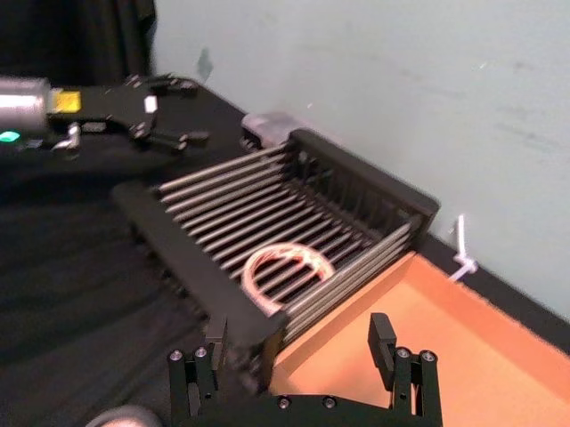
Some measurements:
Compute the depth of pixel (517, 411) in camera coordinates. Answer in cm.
29.1 centimetres.
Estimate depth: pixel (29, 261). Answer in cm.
36.1 centimetres.
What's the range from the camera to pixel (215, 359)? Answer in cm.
15.4 centimetres.
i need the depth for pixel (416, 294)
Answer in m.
0.381 metres.
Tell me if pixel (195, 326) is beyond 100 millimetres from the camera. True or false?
True.
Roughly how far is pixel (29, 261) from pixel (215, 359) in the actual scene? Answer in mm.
314 millimetres.
